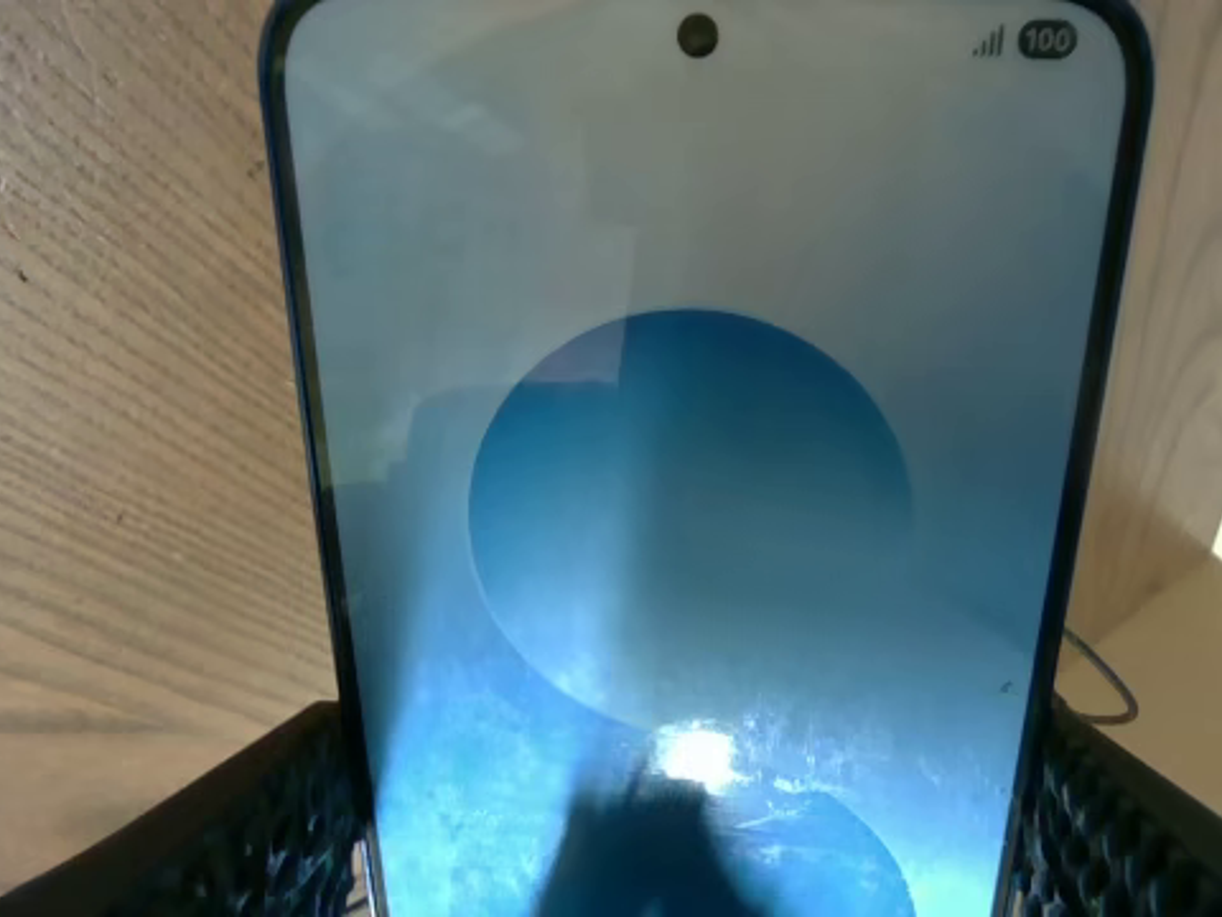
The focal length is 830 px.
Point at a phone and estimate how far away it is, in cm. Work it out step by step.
Position in the image: (706, 238)
Endpoints: (309, 458), (1088, 458)
Size in pixels = 1088 − 309 = 779 px
Actual size ≈ 7.4 cm
Depth = focal length × actual size ÷ size in pixels = 830 × 7.4 ÷ 779 = 7.9 cm
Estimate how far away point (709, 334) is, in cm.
7.5
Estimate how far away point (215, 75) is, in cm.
15.0
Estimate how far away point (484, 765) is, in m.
0.090
